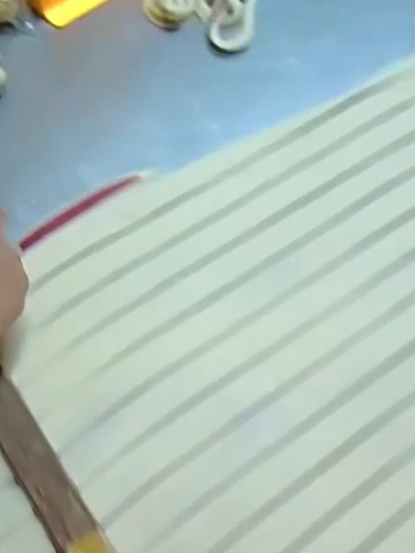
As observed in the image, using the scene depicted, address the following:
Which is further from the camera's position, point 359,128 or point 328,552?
point 359,128

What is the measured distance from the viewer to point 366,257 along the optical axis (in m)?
0.622

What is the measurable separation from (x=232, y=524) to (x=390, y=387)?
20.4cm

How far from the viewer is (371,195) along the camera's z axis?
66.2cm

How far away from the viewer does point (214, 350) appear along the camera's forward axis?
570 millimetres

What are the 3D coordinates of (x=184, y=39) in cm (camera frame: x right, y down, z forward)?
(-3.1, -30.4, 76.0)

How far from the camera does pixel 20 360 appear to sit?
1.774 feet

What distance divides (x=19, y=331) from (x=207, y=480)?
0.765 ft

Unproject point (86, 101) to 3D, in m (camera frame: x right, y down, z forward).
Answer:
(-0.153, -0.219, 0.726)

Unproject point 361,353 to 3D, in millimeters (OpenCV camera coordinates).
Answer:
(155, 78, 576)

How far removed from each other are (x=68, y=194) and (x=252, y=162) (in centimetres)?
22.2

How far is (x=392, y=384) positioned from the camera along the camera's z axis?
56.4 centimetres

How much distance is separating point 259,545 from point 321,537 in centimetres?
5.6

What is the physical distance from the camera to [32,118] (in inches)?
27.89

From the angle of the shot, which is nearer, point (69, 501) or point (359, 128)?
point (69, 501)

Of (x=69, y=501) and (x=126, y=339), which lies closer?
(x=69, y=501)

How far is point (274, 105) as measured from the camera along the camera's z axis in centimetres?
73.7

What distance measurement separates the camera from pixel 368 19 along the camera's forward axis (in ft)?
2.655

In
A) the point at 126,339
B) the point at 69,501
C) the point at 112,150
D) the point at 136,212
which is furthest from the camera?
the point at 112,150

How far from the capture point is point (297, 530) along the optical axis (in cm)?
50.0

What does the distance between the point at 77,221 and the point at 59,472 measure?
265 mm

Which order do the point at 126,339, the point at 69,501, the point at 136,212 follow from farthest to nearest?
1. the point at 136,212
2. the point at 126,339
3. the point at 69,501

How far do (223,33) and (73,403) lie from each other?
0.514 meters
